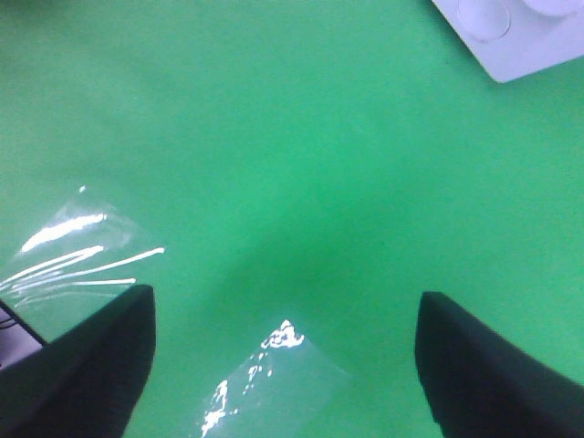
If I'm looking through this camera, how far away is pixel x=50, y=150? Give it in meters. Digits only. 0.248
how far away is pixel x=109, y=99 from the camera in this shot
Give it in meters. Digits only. 0.255
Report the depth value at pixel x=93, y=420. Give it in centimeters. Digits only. 8.2
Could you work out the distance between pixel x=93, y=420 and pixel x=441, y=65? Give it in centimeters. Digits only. 28.7
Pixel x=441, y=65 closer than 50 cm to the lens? yes
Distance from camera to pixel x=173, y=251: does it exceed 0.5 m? no
